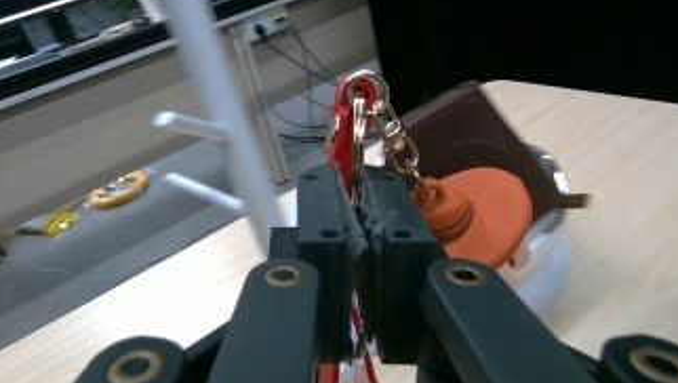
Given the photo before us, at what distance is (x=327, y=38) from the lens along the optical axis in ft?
6.235

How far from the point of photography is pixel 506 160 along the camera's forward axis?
0.963 ft

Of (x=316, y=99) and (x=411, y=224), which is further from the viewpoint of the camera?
(x=316, y=99)

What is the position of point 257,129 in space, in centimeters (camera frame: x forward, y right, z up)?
(179.1, -32.3, 24.7)

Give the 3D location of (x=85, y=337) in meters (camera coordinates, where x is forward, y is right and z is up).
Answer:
(0.407, -0.232, -0.134)

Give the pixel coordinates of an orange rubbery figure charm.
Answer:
(479, 213)

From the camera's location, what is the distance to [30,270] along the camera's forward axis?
1.758 metres

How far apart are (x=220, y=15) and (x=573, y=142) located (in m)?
1.031

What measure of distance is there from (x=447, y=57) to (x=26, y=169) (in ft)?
4.536

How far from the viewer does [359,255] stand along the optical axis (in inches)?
3.22

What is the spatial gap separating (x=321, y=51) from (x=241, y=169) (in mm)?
1766

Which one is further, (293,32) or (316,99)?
(316,99)

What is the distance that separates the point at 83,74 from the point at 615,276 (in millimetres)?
1172

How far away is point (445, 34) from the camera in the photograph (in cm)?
144.6

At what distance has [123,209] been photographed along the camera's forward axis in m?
2.040

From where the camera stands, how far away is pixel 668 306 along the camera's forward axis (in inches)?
12.47

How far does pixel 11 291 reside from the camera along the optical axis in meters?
1.662

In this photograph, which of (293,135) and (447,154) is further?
(293,135)
